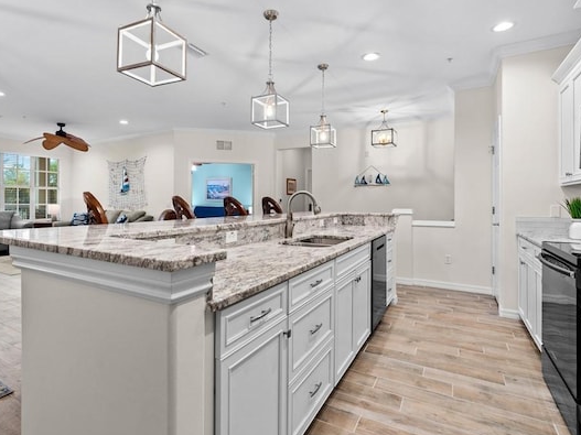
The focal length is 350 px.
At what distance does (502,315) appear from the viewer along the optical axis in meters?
3.74

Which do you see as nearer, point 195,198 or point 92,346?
point 92,346

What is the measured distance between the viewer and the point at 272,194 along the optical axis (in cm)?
777

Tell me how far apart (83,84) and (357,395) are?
15.6 feet

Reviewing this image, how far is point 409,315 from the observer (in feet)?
12.3

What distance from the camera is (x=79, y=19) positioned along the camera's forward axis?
112 inches

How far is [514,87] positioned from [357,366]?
10.0 feet

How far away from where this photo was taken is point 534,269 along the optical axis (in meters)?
2.87

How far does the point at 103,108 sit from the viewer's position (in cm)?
562

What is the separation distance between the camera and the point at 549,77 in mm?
3466

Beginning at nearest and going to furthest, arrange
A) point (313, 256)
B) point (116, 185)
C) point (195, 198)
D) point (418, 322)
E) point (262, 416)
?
point (262, 416) → point (313, 256) → point (418, 322) → point (116, 185) → point (195, 198)

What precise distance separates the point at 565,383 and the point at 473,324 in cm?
162

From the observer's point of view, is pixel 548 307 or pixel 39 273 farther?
pixel 548 307

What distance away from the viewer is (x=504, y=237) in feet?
12.1

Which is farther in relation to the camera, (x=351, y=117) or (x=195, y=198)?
(x=195, y=198)

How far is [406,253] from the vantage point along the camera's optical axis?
5.14 meters

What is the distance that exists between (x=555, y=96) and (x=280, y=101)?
2.58m

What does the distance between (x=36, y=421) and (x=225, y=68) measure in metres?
3.70

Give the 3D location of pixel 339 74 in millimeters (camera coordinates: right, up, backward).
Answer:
(569, 1709, -4248)

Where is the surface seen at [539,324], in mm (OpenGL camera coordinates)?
(1844, -794, -2764)

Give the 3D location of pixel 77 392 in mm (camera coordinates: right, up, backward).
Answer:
(-679, -558, -1089)

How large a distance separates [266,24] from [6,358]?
3323 mm

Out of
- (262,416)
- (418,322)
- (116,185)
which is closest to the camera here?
(262,416)
